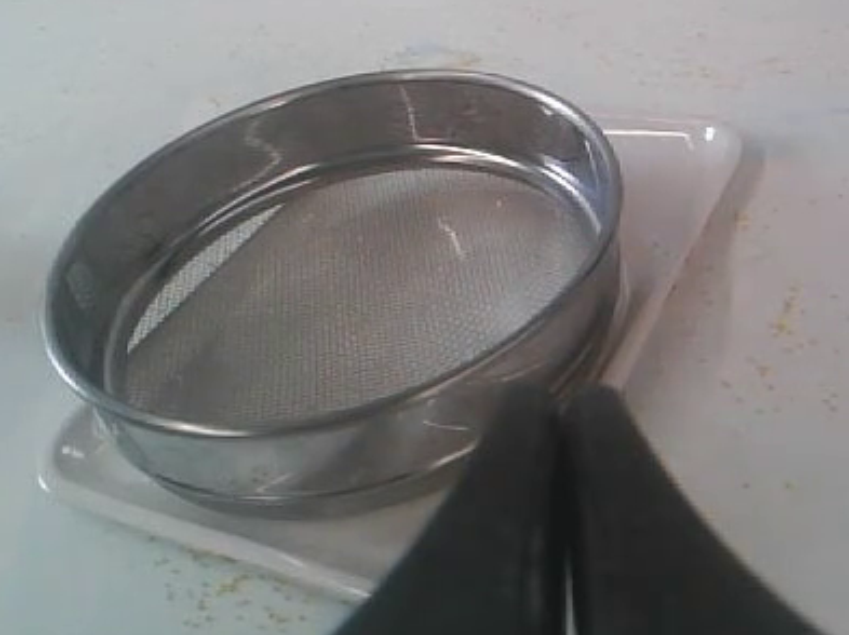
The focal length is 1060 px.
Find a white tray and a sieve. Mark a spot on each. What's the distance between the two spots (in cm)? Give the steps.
White tray: at (677, 163), depth ≈ 46.4 cm
Sieve: at (297, 309), depth ≈ 42.4 cm
Gap in the image plane ≈ 16.7 cm
Depth gap = 46.4 - 42.4 = 4.0 cm
Total distance = sqrt(gap in the image plane^2 + depth gap^2) = sqrt(16.7^2 + 4.0^2) = 17.2 cm
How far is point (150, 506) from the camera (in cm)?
35.4
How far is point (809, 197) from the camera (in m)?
0.431
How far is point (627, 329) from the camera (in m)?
0.380
